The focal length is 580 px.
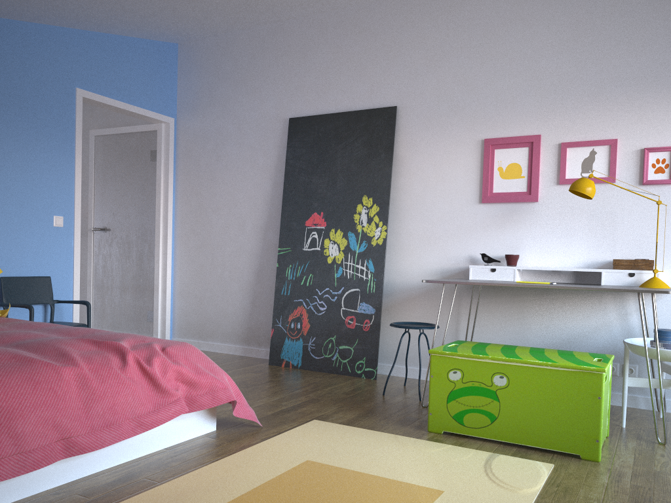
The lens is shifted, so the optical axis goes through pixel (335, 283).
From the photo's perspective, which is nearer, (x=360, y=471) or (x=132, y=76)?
(x=360, y=471)

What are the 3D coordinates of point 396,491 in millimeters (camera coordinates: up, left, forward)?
(-765, -223, 2133)

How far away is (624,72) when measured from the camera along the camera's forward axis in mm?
3585

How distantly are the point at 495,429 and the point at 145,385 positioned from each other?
1.61m

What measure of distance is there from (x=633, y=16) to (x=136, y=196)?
4.28m

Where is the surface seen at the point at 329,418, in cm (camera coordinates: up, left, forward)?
(-73, 3, 313)

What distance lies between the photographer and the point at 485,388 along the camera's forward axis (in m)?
2.78

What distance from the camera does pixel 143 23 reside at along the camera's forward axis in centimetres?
449

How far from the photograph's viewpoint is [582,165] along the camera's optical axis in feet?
12.1

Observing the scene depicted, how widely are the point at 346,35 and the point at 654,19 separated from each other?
213 cm

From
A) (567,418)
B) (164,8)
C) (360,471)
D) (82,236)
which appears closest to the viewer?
(360,471)

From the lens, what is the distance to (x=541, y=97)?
12.5ft

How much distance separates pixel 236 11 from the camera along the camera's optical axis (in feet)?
14.2

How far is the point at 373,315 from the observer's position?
4251 mm

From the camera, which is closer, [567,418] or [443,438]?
[567,418]

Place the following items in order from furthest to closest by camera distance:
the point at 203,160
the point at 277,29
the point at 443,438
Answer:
1. the point at 203,160
2. the point at 277,29
3. the point at 443,438

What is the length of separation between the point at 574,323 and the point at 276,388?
6.49ft

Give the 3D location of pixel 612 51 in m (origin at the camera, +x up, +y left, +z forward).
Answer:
(1.45, -1.72, 3.61)

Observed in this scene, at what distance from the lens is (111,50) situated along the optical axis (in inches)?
187

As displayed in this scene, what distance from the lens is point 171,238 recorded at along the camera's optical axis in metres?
5.41

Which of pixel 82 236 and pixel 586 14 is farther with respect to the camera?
pixel 82 236

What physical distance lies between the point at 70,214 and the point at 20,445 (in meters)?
2.97

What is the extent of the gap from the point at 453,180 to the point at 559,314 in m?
1.18
